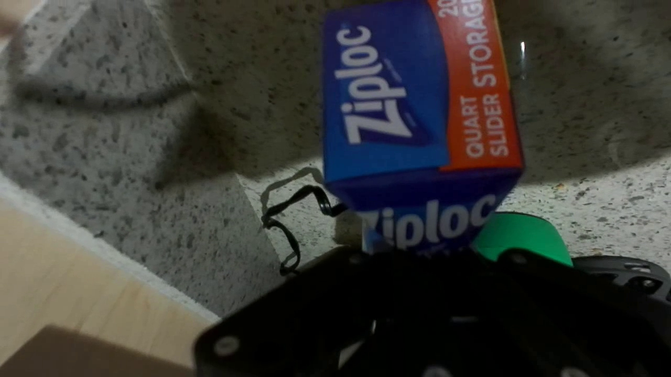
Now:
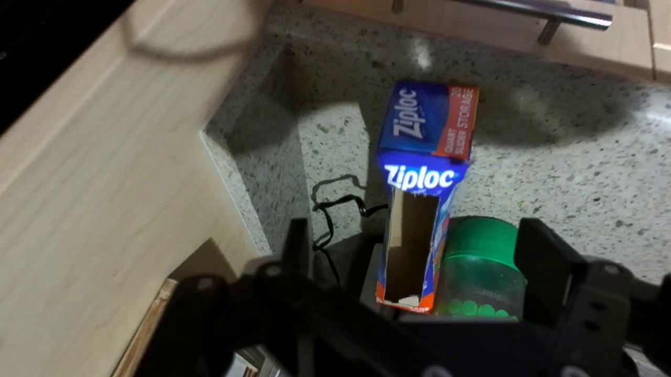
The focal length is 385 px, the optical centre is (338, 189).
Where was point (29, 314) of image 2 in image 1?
out of view
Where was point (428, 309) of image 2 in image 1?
hidden
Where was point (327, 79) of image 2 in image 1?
[217, 24]
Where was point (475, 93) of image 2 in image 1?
[480, 1]
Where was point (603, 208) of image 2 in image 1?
out of view
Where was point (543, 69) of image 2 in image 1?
out of view
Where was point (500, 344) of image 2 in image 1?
on the gripper
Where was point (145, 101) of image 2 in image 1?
out of view
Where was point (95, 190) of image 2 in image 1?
out of view
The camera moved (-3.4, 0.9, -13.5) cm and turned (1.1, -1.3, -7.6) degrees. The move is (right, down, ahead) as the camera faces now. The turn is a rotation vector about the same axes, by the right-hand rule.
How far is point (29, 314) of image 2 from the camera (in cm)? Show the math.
Same point in image 1: out of view, so can't triangulate
Depth: about 17.0 cm
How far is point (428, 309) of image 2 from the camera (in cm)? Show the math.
Same point in image 1: hidden, so can't triangulate
Depth: about 39.3 cm
